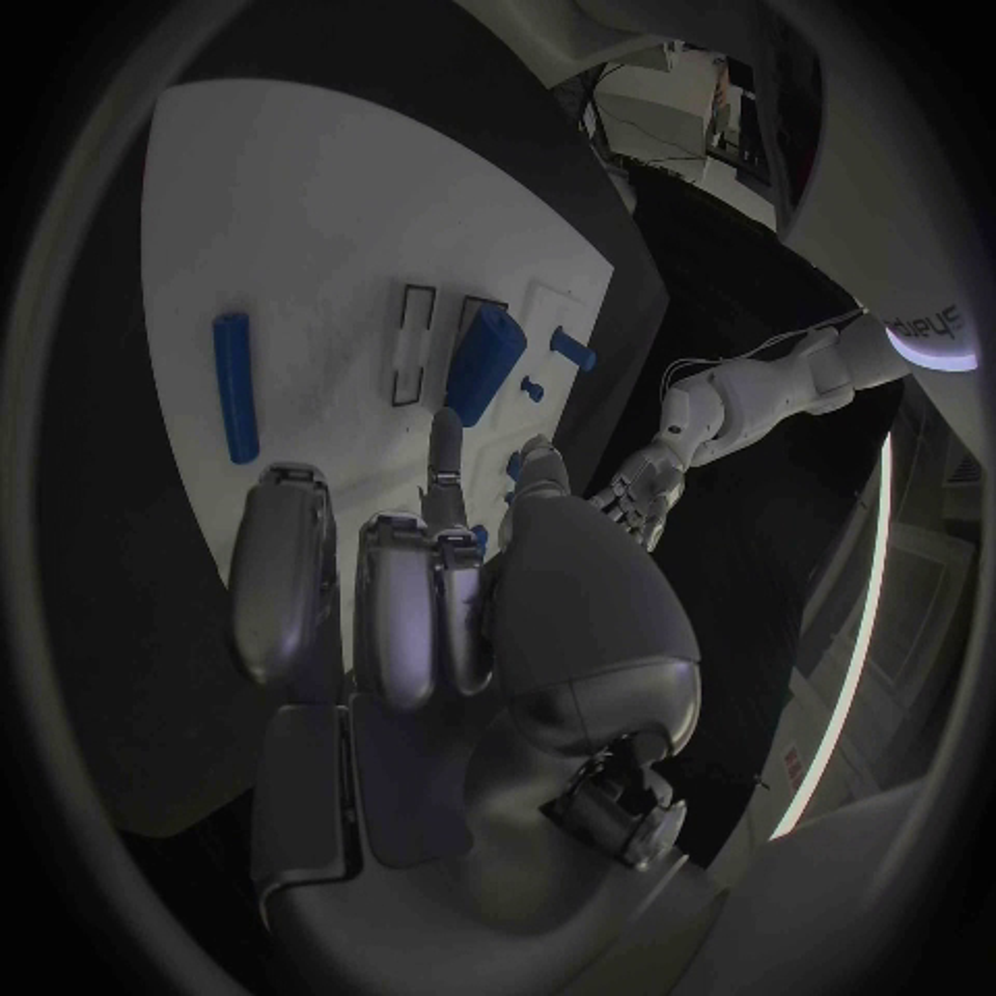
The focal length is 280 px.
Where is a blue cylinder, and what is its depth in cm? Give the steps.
Position in the image: (492, 343)
Edges: (458, 351), (503, 380)
Size in the image = √((503 − 458)² + (380 − 351)²) = 54 px
Physical size ≈ 3.1 cm
Distance from the camera = focal length × physical size ÷ size in the image = 280 × 3.1 ÷ 54 = 16.1 cm
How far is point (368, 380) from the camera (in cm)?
14.5
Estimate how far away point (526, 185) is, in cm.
14.6
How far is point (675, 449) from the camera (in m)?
0.362
